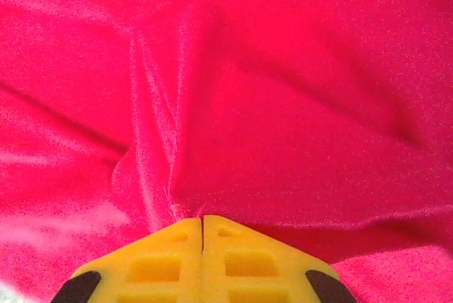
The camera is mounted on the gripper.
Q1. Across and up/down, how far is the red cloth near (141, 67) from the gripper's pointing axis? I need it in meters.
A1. Move 0.027 m to the left and 0.023 m up.

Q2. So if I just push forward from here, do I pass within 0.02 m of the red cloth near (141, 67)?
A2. no

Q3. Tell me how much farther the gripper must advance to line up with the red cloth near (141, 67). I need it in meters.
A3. The red cloth near (141, 67) is 0.080 m ahead.

